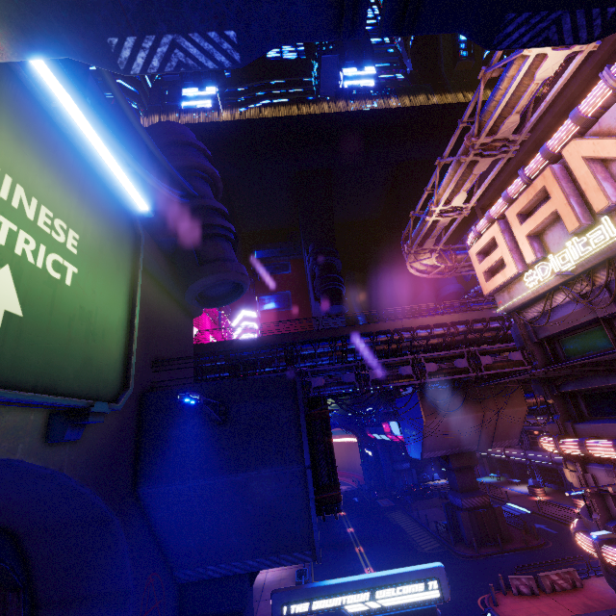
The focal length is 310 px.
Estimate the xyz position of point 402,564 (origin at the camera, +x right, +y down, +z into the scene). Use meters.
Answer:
(8.13, 22.00, 26.42)

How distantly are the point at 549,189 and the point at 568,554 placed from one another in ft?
93.5

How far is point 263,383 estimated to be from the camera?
32.6 ft

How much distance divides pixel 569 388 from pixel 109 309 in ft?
69.1

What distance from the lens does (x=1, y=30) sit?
2992 millimetres

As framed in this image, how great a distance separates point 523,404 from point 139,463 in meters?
32.5

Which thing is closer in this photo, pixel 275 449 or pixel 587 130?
pixel 275 449

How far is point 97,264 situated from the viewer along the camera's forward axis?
283 inches

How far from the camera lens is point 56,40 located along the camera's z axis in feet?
10.2

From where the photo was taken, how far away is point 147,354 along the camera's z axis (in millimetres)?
10469

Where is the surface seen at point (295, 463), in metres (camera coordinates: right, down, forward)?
(-0.36, 4.59, 9.10)

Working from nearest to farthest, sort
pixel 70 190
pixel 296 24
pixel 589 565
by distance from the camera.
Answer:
pixel 296 24
pixel 70 190
pixel 589 565

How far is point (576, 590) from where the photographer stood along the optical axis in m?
19.5

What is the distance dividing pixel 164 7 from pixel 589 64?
2090 centimetres

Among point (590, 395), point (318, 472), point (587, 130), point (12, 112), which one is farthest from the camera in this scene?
point (590, 395)

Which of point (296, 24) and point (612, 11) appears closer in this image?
point (296, 24)

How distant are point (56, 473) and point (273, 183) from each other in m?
76.8

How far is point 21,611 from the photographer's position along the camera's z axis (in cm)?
775

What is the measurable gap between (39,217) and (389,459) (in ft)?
194

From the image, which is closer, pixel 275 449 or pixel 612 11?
pixel 612 11

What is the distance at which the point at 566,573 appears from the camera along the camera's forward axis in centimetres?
2006

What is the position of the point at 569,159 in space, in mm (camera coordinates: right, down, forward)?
(11076, -6303, 13055)

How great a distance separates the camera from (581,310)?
1512 cm
